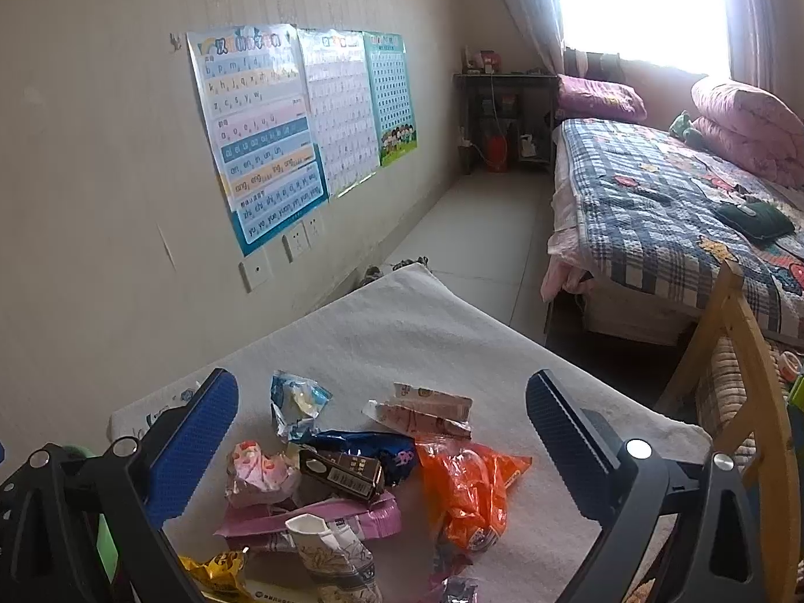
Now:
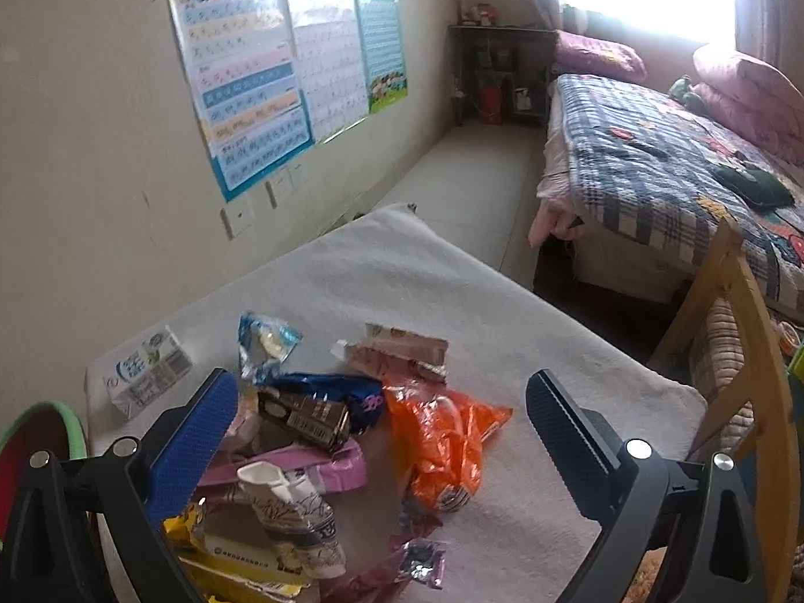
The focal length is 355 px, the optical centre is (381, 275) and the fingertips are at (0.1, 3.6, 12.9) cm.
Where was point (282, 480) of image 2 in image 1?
[328, 530]
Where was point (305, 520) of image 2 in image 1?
[350, 565]
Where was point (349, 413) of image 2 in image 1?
[382, 467]
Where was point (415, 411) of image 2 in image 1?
[445, 464]
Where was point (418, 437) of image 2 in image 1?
[449, 488]
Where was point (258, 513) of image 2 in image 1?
[305, 560]
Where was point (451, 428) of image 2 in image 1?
[478, 478]
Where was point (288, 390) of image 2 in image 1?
[324, 447]
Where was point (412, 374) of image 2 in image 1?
[439, 430]
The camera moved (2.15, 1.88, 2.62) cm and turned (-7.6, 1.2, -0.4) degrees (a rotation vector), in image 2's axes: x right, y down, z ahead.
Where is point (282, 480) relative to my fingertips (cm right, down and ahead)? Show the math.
Match in image 1: (328, 530)
Lens distortion: too large to triangulate
Depth by eye ≈ 19.1 cm
Right of the camera ≈ -6.2 cm
Down from the camera ≈ 12.9 cm
From the fingertips = (right, down, depth) - fingertips = (-6.2, 12.9, 19.1) - (0.1, 3.6, 12.9) = (-6.3, 9.3, 6.2) cm
Between the fingers? no
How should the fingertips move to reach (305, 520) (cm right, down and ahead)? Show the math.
Match in image 1: (350, 565)
Lens distortion: too large to triangulate
Depth by eye ≈ 18.0 cm
Right of the camera ≈ -4.8 cm
Down from the camera ≈ 15.4 cm
From the fingertips = (right, down, depth) - fingertips = (-4.8, 15.4, 18.0) - (0.1, 3.6, 12.9) = (-4.9, 11.8, 5.1) cm
Between the fingers? no
